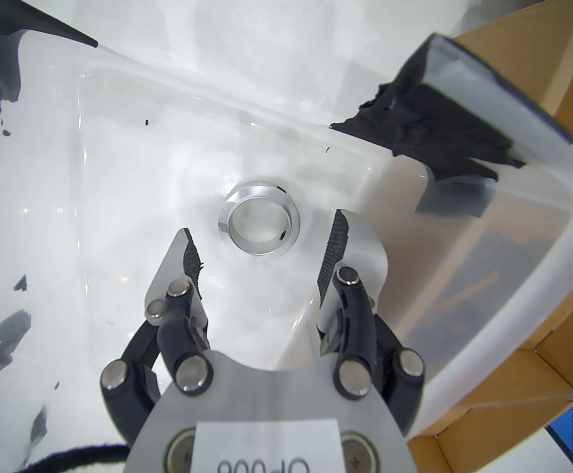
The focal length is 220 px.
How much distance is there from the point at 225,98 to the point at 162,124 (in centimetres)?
3.8

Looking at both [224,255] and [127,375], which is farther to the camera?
[224,255]

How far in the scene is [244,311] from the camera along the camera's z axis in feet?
0.56

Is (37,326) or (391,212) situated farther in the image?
(37,326)

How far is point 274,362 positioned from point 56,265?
0.19 meters

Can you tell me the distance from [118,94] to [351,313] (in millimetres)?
151

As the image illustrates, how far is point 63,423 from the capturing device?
25.6cm

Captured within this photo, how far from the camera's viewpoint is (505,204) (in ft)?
0.19

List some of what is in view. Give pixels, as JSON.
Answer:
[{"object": "silver ring", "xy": [258, 218]}, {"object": "clear bin", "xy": [475, 268]}]

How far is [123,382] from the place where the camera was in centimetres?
6.1

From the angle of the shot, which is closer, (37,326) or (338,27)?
(338,27)

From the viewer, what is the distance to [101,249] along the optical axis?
0.14 metres

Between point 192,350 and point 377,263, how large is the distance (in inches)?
2.92

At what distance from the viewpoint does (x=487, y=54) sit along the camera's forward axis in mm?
75

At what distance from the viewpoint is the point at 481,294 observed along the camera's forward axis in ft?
0.20

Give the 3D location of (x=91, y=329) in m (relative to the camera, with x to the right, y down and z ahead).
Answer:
(-0.156, 0.086, 0.175)

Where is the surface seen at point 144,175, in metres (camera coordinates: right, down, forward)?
(-0.078, -0.031, 0.126)

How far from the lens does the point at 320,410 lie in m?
0.05
